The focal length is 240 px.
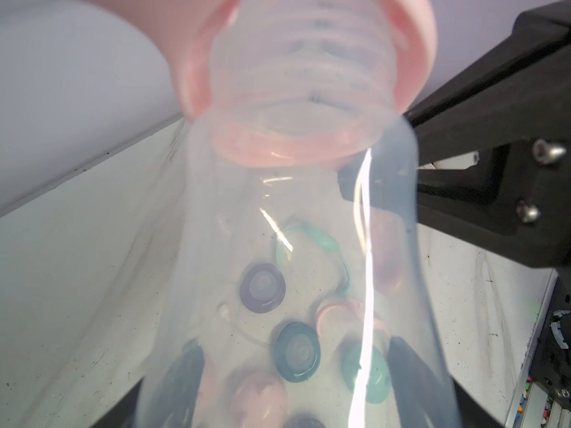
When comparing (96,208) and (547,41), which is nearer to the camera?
(547,41)

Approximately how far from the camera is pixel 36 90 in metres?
0.36

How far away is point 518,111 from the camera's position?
6.0cm

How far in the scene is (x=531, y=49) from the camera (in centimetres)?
6.9

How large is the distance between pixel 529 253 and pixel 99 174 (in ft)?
1.79

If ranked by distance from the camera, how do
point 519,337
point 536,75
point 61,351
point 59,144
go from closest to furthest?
point 536,75
point 61,351
point 519,337
point 59,144

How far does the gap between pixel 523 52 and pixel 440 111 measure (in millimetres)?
26

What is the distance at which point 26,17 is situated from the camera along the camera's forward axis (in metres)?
0.31

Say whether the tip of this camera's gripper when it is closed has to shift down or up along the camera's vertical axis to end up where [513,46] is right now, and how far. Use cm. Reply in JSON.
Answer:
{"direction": "up", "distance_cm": 10.2}

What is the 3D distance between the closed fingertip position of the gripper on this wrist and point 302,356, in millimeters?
139

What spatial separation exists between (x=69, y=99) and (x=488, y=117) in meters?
0.53

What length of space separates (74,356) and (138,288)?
95 mm

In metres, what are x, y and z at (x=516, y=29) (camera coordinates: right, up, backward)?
(0.093, 0.069, -0.090)

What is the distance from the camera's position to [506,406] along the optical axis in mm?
317

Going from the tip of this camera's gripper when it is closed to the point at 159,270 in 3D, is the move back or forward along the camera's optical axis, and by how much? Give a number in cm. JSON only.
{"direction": "forward", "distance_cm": 27.6}

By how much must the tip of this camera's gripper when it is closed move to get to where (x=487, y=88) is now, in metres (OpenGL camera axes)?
(0.062, 0.089, 0.019)

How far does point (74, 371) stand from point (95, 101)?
0.37 meters

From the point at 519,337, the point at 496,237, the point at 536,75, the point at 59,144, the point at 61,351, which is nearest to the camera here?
the point at 536,75

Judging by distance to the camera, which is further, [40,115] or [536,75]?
[40,115]

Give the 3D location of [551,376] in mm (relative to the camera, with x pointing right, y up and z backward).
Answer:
(386, -220, -327)

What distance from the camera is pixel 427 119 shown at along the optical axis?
0.09 meters

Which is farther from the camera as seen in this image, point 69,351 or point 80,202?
point 80,202

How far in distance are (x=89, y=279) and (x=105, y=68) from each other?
1.000ft

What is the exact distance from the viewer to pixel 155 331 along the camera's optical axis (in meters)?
0.34

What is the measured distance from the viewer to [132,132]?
1.623 feet

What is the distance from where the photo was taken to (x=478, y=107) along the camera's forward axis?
0.07 m

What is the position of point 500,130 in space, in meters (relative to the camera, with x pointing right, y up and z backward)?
(0.061, 0.022, -0.064)
